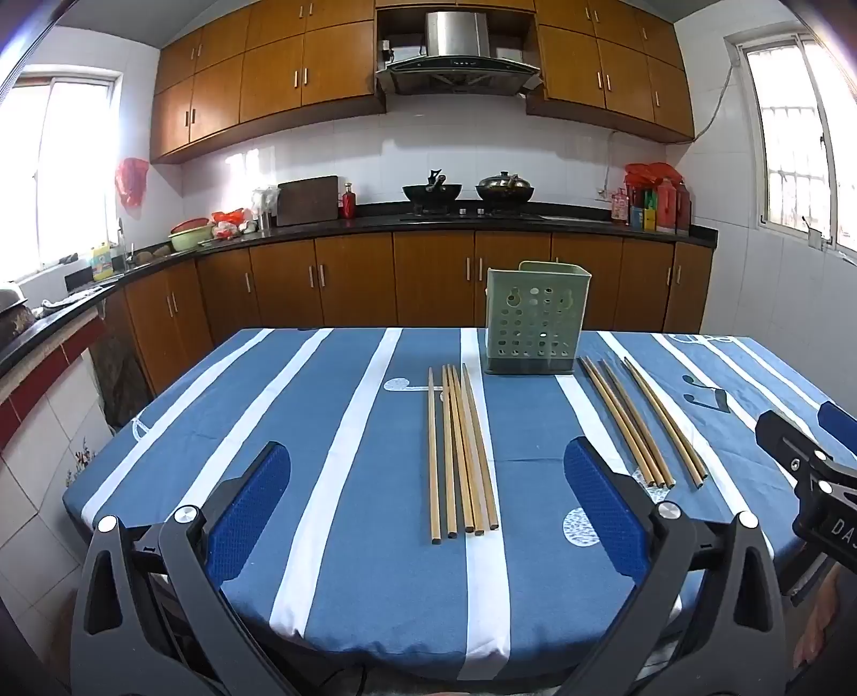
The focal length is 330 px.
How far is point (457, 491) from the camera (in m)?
0.262
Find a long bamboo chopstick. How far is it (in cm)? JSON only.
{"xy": [644, 431], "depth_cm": 30.2}
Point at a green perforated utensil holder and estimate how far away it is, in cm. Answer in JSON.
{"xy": [536, 303], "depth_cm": 39.6}
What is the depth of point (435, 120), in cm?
169.6
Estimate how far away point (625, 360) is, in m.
0.455
